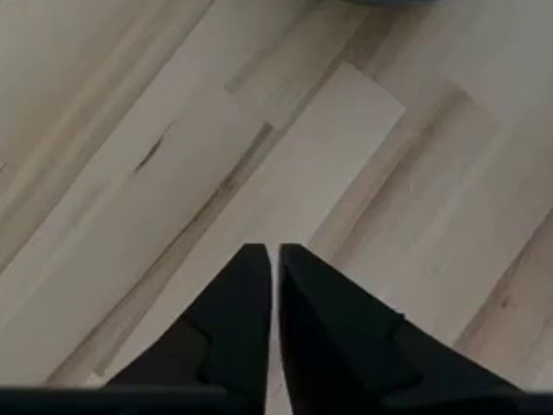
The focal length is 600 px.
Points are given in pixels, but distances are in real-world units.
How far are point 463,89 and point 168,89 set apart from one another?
155mm

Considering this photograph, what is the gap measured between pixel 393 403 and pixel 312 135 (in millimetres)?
258

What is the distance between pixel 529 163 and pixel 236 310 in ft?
0.938

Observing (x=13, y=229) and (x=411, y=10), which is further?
(x=411, y=10)

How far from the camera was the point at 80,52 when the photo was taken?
11.58 inches

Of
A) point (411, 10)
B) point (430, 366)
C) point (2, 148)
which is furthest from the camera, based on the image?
point (411, 10)

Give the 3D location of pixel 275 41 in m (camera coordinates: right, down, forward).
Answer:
(-0.001, -0.086, 0.306)

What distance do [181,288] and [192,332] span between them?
0.238 metres

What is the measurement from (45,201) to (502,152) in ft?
0.784

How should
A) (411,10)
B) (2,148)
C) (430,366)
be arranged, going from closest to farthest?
(430,366) → (2,148) → (411,10)

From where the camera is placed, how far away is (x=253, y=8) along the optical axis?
305 mm

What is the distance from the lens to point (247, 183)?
12.08 inches

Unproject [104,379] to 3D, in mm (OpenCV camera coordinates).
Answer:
(-88, 87, 300)

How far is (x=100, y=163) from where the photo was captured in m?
0.297

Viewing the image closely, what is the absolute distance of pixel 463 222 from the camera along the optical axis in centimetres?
32.2

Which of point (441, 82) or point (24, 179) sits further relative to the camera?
point (441, 82)

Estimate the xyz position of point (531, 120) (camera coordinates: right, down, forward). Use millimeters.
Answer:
(134, -46, 325)

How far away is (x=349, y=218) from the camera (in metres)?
0.314

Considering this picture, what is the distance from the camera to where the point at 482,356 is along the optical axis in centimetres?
32.5

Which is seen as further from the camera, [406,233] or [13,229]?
[406,233]

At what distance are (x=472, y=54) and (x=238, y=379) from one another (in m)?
0.296

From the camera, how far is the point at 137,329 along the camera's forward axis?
0.302 meters

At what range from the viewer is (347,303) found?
0.082 metres
